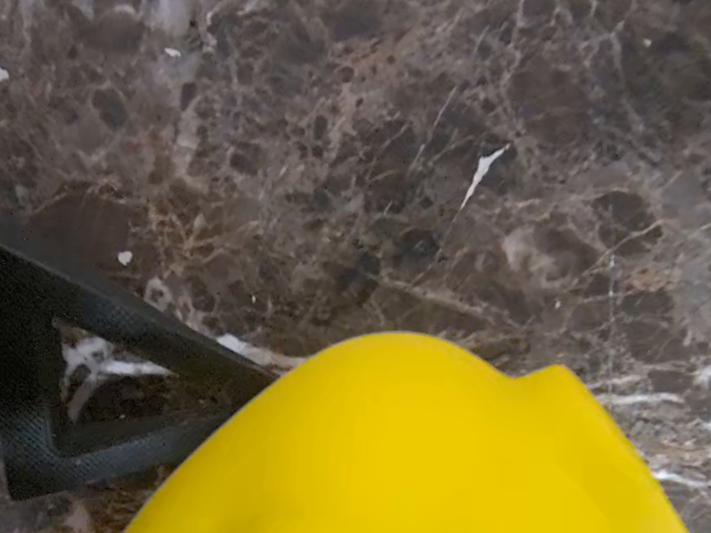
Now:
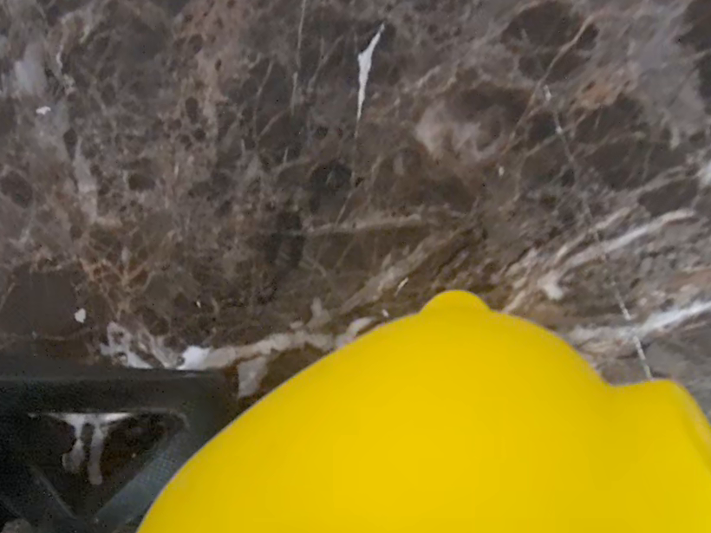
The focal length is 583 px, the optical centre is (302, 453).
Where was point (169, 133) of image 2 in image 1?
[290, 135]
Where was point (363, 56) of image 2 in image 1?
[484, 161]
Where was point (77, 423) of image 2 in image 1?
[74, 360]
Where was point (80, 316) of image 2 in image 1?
[124, 258]
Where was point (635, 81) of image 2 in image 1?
[674, 284]
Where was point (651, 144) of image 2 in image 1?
[670, 335]
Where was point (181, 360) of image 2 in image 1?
[214, 344]
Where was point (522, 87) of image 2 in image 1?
[595, 248]
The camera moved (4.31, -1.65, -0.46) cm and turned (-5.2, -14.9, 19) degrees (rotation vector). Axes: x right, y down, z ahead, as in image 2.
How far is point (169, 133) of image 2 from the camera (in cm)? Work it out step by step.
Same point in image 1: (290, 135)
Lens distortion: small, but non-square pixels can throw off triangulation
Depth by eye ≈ 15.5 cm
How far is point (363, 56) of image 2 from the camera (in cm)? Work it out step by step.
Same point in image 1: (484, 161)
Lens distortion: small, but non-square pixels can throw off triangulation
Depth by eye ≈ 14.0 cm
